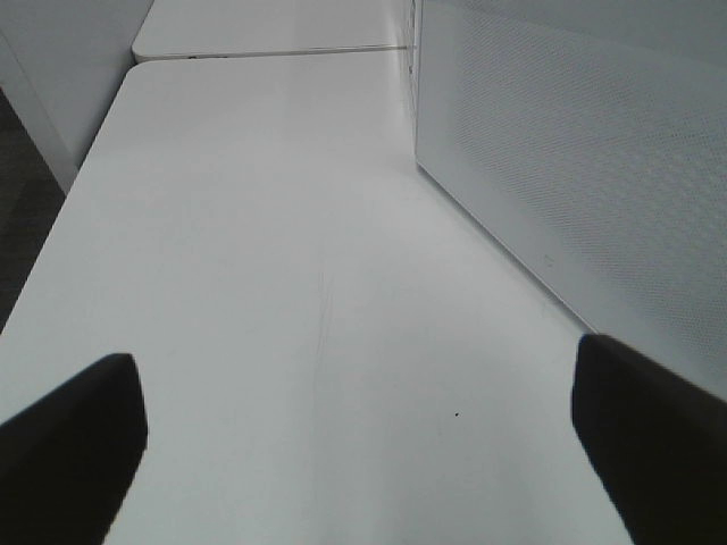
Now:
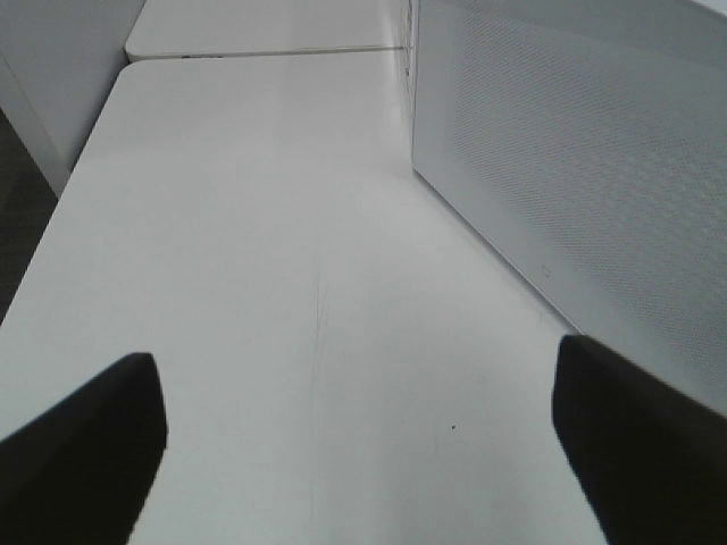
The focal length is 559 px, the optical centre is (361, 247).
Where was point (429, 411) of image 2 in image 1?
[436, 403]
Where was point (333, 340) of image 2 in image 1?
[339, 333]
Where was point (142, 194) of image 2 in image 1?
[149, 192]
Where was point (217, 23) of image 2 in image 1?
[223, 24]
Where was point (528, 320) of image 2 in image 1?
[534, 313]
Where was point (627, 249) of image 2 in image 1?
[632, 239]
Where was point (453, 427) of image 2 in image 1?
[457, 415]
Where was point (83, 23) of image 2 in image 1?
[91, 24]
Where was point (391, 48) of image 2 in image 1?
[395, 47]
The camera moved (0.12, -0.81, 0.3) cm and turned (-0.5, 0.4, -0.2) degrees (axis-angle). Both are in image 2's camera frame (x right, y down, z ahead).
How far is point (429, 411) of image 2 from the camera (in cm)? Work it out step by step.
In image 1: (436, 403)
Lens distortion: small
Corrected for the turn = (436, 403) rotated by (0.5, -0.4, 0.2) degrees = (431, 398)
Shift in y = 398 − 411 = -13 px
Pixels from centre = 398 − 247 = 151 px
Depth = (focal length × move down − pixels from centre × move ahead) ÷ shift = (559 × (-0.81) − 151 × 0.3) ÷ (-13) = (-452.79 − 45.3) ÷ (-13) = -498.09 ÷ (-13) = 38.3 cm
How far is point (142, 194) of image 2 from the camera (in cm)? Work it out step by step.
In image 1: (149, 192)
Lens distortion: small
Corrected for the turn = (149, 192) rotated by (0.5, -0.4, 0.2) degrees = (145, 186)
Shift in y = 186 − 194 = -8 px, too small to triangulate
Estimated depth ≈ 54.5 cm
